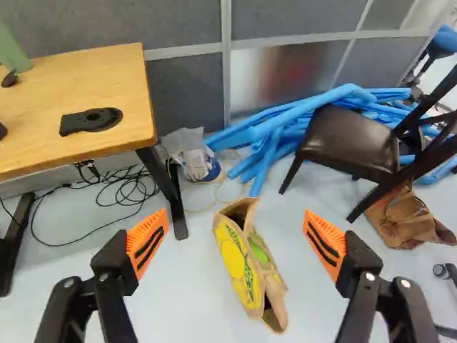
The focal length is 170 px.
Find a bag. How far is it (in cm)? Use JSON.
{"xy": [250, 264], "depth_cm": 64.7}
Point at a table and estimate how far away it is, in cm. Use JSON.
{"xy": [79, 106], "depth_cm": 42.9}
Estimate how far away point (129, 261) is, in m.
0.12
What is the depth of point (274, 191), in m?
1.13
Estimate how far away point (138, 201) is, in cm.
106.7
